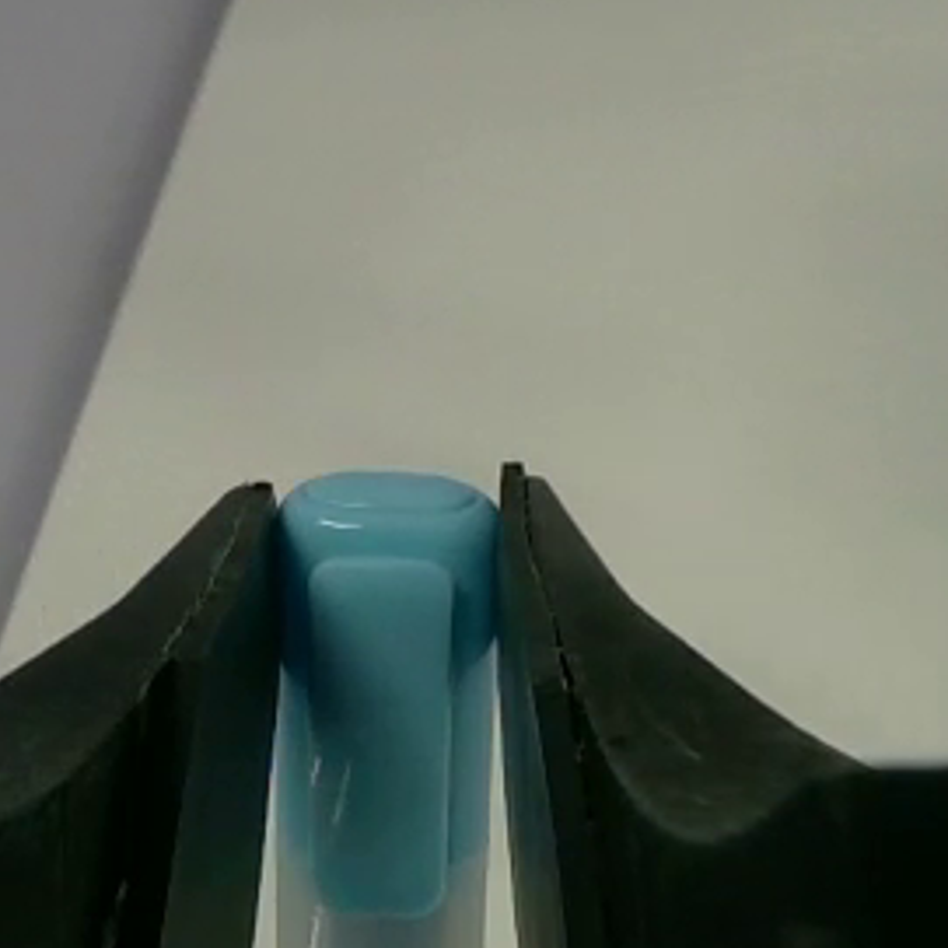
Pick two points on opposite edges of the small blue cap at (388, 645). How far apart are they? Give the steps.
Real span ≈ 4.8 cm
Edge pixels: (388, 474), (388, 911)
Span in the image = 911 − 474 = 437 px
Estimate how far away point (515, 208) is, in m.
0.473
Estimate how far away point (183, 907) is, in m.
0.085
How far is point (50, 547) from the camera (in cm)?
62.2
